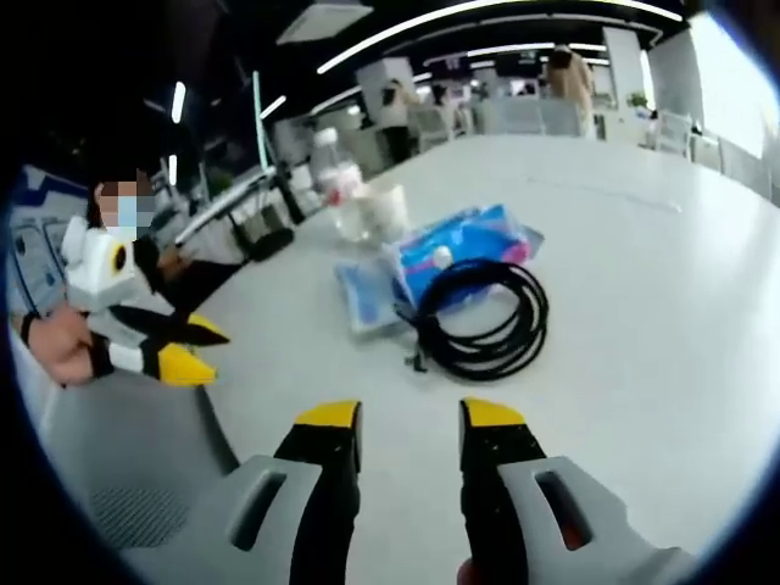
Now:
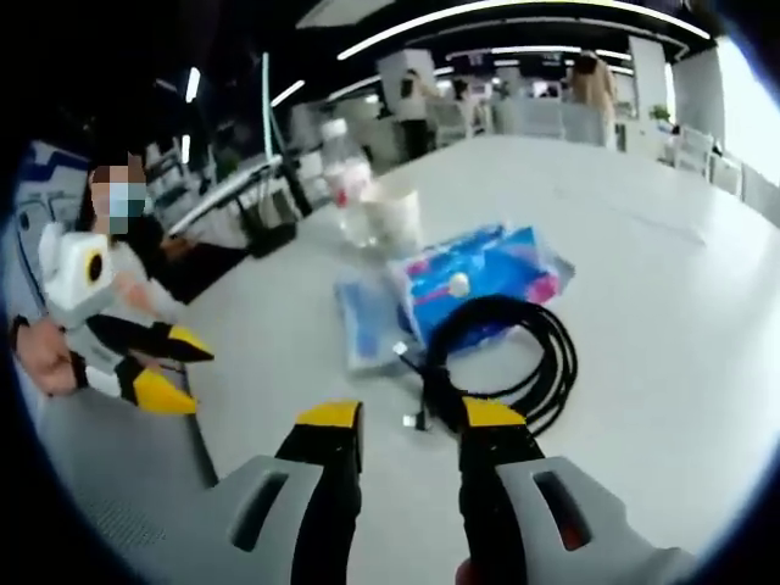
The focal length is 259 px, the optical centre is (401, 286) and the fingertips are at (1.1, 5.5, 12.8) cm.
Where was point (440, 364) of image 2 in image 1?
[431, 314]
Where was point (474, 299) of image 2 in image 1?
[457, 264]
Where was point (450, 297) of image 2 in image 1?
[436, 269]
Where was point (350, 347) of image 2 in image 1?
[353, 316]
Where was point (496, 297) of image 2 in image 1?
[475, 261]
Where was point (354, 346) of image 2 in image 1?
[356, 314]
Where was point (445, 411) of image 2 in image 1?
[438, 355]
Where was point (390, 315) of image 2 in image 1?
[386, 288]
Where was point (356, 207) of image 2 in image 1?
[349, 204]
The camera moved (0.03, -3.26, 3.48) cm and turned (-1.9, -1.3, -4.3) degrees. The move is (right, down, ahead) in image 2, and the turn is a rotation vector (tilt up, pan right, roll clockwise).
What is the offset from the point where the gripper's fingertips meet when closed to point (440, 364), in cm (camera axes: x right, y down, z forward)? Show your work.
In image 1: (431, 314)
Lens distortion: small
Without the rotation = (431, 314) rotated by (1.9, 1.3, 4.3) degrees = (435, 308)
Parallax in y = 308 − 364 = -56 px
Pixels from centre = 308 − 286 = 22 px
Depth = (focal length × move down − pixels from centre × move ahead) / parallax = (259 × (-3.26) − 22 × 3.48) / (-56) = (-844.34 − 76.56) / (-56) = -920.9 / (-56) = 16.4 cm
Right of the camera ≈ 2.6 cm
Down from the camera ≈ 5.2 cm
From the fingertips = (right, down, depth) − fingertips = (2.6, 5.2, 16.4) − (1.1, 5.5, 12.8) = (1.5, -0.3, 3.6) cm
If I closed now, would that point be between the fingertips? no
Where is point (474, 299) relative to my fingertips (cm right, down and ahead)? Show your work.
In image 1: (457, 264)
Lens distortion: small
Without the rotation = (457, 264) rotated by (1.9, 1.3, 4.3) degrees = (465, 260)
Parallax in y = 260 − 299 = -39 px
Pixels from centre = 260 − 286 = -26 px
Depth = (focal length × move down − pixels from centre × move ahead) / parallax = (259 × (-3.26) − (-26) × 3.48) / (-39) = (-844.34 − (-90.48)) / (-39) = -753.86 / (-39) = 19.3 cm
Right of the camera ≈ 5.6 cm
Down from the camera ≈ 1.0 cm
From the fingertips = (right, down, depth) − fingertips = (5.6, 1.0, 19.3) − (1.1, 5.5, 12.8) = (4.5, -4.5, 6.5) cm
If I closed now, would that point be between the fingertips? no
